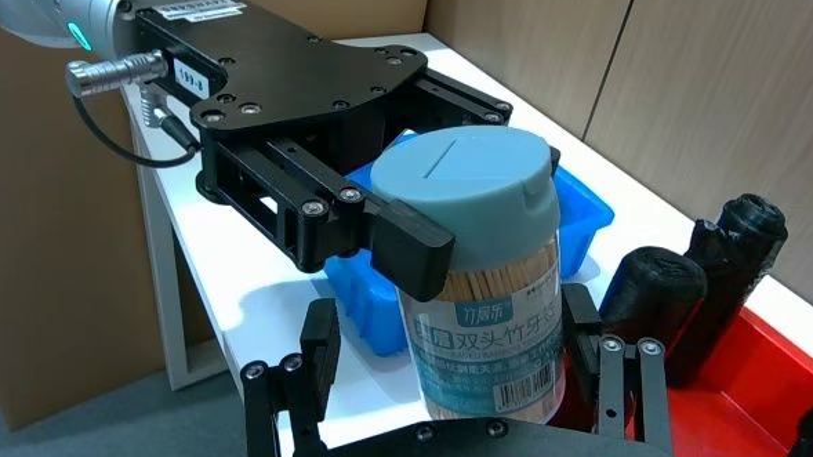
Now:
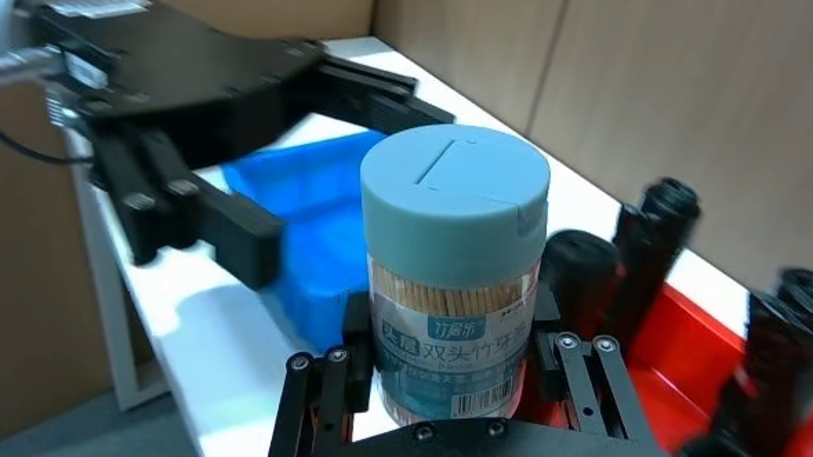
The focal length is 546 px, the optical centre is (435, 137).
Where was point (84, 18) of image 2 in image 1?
[185, 21]
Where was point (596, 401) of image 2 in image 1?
on the gripper
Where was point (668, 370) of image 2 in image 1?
[739, 394]
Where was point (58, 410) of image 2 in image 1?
[115, 386]
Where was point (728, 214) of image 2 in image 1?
[801, 232]
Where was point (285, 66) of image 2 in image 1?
[391, 79]
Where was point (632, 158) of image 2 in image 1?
[697, 168]
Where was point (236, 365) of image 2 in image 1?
hidden
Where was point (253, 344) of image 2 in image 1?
hidden
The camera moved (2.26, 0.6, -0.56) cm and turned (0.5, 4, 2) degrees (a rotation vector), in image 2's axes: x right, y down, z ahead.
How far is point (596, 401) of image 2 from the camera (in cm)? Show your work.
In image 1: it moves with the camera, so can't triangulate
Depth by eye ≈ 12.9 cm
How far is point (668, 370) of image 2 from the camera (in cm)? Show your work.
In image 1: (739, 394)
Lens distortion: small
Without the rotation = (739, 394) rotated by (-0.5, -4, -2) degrees = (700, 381)
Disparity in x = 700 - 668 = 32 px
Pixels from centre = 700 - 435 = 265 px
Depth = (focal length · move right - pixels from centre · move ahead) / disparity = (546 · 2.26 - 265 · (-0.56)) / 32 = (1233.96 - (-148.4)) / 32 = 1382.36 / 32 = 43.2 cm
